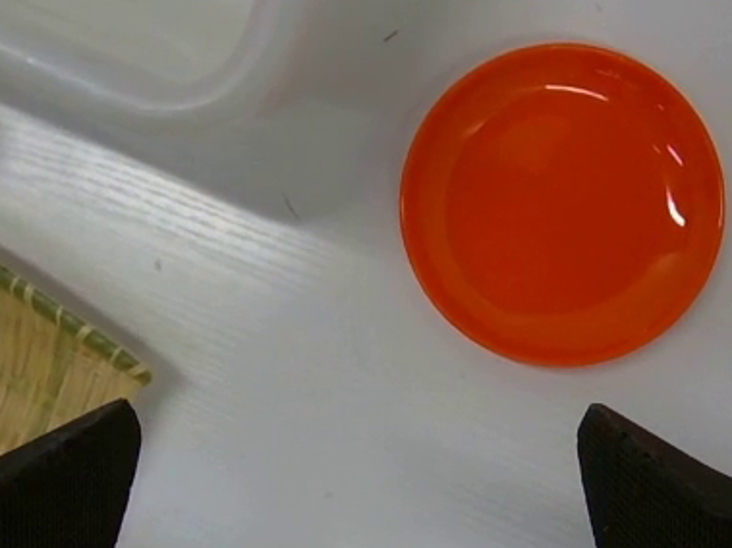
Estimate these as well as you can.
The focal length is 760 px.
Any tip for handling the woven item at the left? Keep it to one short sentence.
Grip it gently by its bound rim so the woven strips don't get crushed.

How far are the orange plate located at (563, 201) and point (516, 255) from each other?
Best guess: 34 millimeters.

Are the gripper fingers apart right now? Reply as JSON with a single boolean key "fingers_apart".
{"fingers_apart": true}

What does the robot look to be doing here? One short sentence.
The open gripper is over a table of dishes and containers, possibly about to pick or place something.

how far apart point (493, 186) and point (476, 348)
Roughly 78 millimeters in a straight line.

